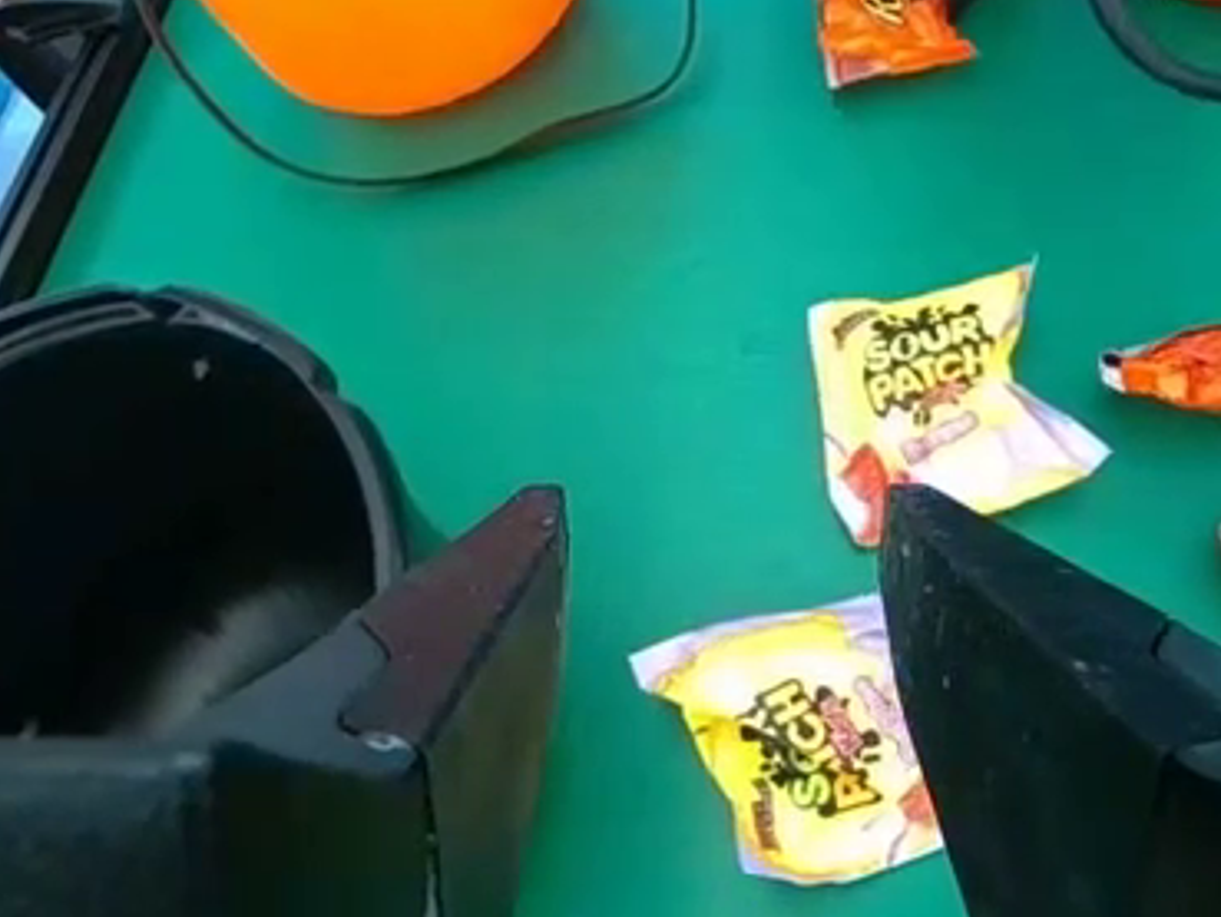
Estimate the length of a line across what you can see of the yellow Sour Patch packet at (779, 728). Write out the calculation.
Real size ≈ 6.5 cm
Edges: (751, 619), (821, 885)
Size in pixels = √((821 − 751)² + (885 − 619)²) = 275 px
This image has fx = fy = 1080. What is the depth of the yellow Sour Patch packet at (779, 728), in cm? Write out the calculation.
Depth = focal length × real size ÷ size in pixels = 1080 × 6.5 ÷ 275 = 25.5 cm
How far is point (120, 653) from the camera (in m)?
0.317
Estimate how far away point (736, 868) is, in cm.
27.3
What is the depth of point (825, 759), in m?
0.266
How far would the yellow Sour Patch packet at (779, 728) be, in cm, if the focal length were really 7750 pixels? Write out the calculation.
Depth = focal length × real size ÷ size in pixels = 7750 × 6.5 ÷ 275 = 183.2 cm
